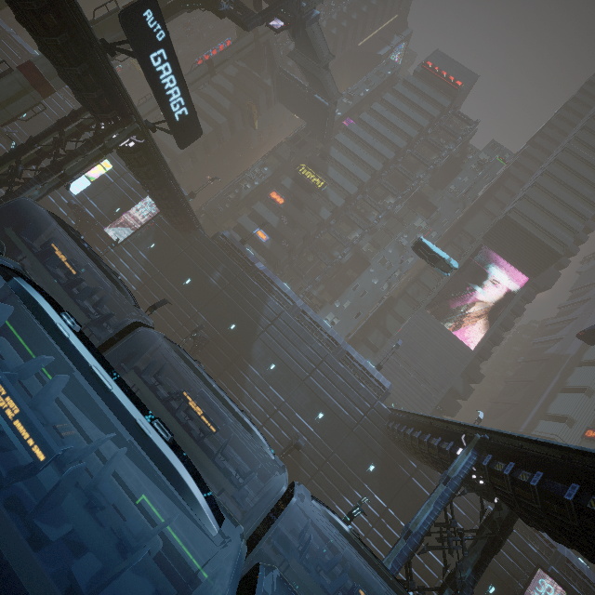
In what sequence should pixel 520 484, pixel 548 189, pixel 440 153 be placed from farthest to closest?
1. pixel 440 153
2. pixel 548 189
3. pixel 520 484

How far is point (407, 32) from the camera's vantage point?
63.3 metres

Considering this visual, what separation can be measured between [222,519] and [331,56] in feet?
145

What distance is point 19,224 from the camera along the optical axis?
1364cm

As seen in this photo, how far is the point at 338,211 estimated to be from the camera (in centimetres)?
4553

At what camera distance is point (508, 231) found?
42.8m

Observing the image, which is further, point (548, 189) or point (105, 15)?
point (548, 189)

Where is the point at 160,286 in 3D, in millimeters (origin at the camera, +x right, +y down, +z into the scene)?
(-13734, -1071, 29797)

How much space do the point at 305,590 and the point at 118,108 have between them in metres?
25.4

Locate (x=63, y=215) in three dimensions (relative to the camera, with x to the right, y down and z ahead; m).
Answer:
(-24.98, -8.79, 31.78)

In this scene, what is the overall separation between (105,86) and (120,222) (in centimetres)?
1809

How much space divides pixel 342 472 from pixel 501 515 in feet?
45.2

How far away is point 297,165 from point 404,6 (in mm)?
50933

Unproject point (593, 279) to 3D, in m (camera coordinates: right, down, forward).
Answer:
(68.61, -4.20, 68.94)

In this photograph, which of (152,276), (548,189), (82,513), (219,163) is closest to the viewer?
(82,513)

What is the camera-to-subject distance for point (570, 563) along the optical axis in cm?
2433

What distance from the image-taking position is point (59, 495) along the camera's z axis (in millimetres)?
4363

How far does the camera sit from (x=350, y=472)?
83.3 feet

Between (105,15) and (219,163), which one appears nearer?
(105,15)

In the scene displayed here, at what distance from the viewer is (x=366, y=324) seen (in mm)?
43500

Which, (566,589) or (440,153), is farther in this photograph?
(440,153)

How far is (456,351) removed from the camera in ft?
130

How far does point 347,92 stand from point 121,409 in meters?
61.1
